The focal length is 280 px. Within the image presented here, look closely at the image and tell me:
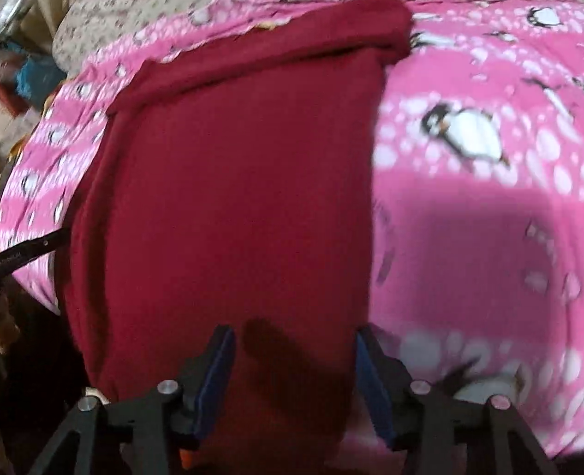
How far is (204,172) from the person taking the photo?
19.1 cm

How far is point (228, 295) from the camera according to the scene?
14.5 cm

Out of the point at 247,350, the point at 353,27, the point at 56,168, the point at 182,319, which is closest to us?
the point at 247,350

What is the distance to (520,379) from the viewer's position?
0.264 ft

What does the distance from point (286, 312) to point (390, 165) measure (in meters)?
0.091

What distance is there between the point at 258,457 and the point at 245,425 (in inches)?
0.72

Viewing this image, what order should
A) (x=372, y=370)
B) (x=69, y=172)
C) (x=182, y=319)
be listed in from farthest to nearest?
(x=69, y=172)
(x=182, y=319)
(x=372, y=370)

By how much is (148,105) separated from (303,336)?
31.8 cm

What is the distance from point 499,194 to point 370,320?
9.0cm

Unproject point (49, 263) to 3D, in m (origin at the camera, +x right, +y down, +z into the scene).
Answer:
(-0.321, 0.027, 0.271)

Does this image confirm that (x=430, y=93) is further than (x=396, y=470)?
Yes

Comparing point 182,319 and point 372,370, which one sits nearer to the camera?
point 372,370

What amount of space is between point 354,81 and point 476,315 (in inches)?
6.36

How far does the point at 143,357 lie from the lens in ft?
0.501

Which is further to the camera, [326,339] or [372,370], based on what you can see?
[326,339]

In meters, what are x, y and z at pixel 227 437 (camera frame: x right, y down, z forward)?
(-0.033, 0.101, 0.114)

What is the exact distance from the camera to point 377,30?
17.8cm

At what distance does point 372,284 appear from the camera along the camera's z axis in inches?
4.78

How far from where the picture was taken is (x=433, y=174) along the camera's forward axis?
0.128m

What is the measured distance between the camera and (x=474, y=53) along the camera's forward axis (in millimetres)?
163

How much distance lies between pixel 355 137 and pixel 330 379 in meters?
0.127

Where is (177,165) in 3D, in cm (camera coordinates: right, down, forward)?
(-9.0, -5.8, 20.7)

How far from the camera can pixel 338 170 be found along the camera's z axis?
147 millimetres
